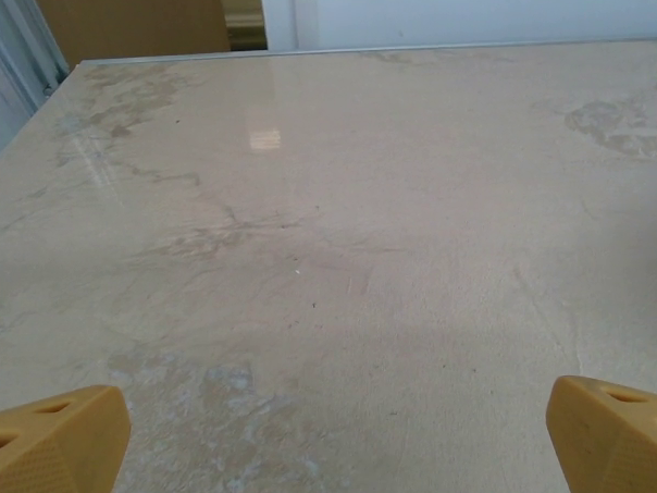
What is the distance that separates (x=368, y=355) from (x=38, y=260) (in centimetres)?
20.6

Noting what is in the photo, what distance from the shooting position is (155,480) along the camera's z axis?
17.0 cm

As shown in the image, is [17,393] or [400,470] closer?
[400,470]

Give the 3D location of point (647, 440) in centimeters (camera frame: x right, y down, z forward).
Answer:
(4.9, 3.0, 6.5)

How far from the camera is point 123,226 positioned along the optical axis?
0.889 feet

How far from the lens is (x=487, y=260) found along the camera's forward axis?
0.784 ft

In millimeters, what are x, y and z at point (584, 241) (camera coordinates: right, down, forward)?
(150, -3, 245)

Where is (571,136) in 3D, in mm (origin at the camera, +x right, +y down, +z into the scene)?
(183, -83, 315)

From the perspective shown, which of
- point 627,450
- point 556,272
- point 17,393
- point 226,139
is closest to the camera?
point 627,450

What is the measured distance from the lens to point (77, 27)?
1594 mm

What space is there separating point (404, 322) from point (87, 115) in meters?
0.330

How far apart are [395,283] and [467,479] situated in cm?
9.9

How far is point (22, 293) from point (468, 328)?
24.5cm

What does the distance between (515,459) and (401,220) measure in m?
0.142

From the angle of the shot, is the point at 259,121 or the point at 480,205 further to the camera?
the point at 259,121

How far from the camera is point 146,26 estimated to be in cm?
160.5

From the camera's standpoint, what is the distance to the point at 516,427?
0.177 meters

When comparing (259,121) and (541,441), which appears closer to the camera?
(541,441)

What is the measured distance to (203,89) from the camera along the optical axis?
15.41 inches

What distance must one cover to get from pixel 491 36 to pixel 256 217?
0.418 meters

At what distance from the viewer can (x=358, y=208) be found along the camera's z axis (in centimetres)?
27.3

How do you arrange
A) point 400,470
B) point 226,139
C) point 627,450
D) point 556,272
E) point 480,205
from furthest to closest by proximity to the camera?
point 226,139, point 480,205, point 556,272, point 400,470, point 627,450

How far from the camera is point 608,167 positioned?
0.290 metres
